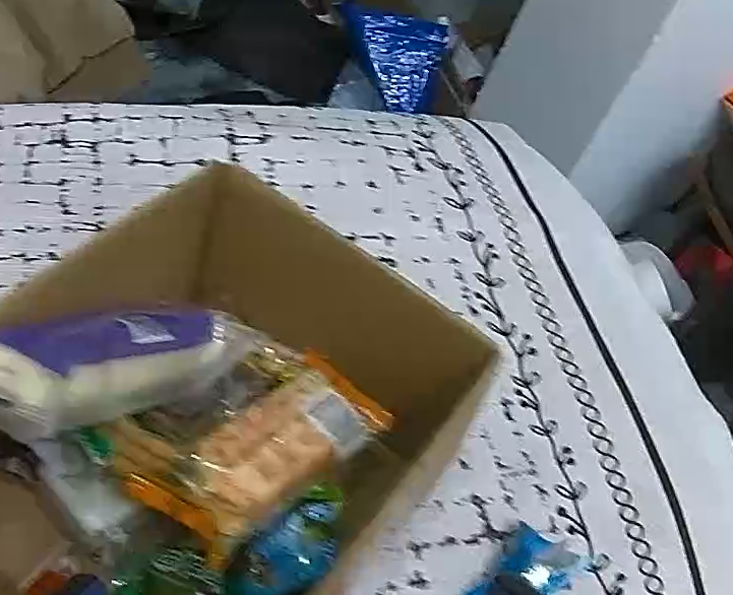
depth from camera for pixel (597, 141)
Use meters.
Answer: Around 0.914 meters
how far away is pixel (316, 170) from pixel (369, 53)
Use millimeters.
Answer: Around 729 millimeters
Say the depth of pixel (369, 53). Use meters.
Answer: Around 1.145 meters
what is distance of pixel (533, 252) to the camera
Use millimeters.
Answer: Around 503 millimeters
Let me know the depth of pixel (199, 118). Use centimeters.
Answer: Around 48.2 centimeters
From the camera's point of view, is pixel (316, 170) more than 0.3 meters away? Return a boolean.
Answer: True
